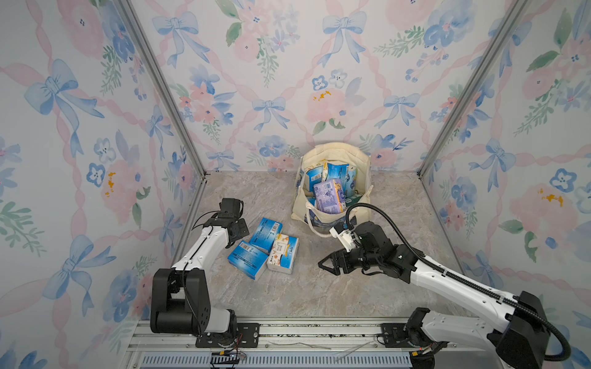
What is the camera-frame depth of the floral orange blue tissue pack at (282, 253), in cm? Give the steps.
Opposite edges: (270, 250), (295, 256)
Actual size ≈ 9.9 cm
Size in the image = sqrt((295 - 270)^2 + (256 - 250)^2) = 26 px
Focal length ≈ 230 px
Depth = focal length * actual size / size in the image = 230 * 9.9 / 26 = 87.6 cm
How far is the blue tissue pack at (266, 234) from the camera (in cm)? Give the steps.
Opposite edges: (260, 248), (273, 221)
Actual size ≈ 12.5 cm
Size in the image = sqrt((273 - 260)^2 + (248 - 221)^2) = 30 px
Depth = focal length * actual size / size in the image = 230 * 12.5 / 30 = 95.8 cm
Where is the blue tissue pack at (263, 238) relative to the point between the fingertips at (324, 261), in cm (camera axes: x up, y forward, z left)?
4.6, 15.8, 22.4
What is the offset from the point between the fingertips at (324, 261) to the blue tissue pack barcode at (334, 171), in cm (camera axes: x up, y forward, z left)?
31.0, 14.4, -5.4
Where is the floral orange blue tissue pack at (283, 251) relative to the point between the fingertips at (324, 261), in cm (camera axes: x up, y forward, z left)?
0.3, 12.3, 14.2
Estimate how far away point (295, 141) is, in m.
1.123
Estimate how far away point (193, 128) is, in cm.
105.8
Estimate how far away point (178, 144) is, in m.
1.064
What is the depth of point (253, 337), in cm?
75.2
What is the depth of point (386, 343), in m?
0.741
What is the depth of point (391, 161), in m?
1.226
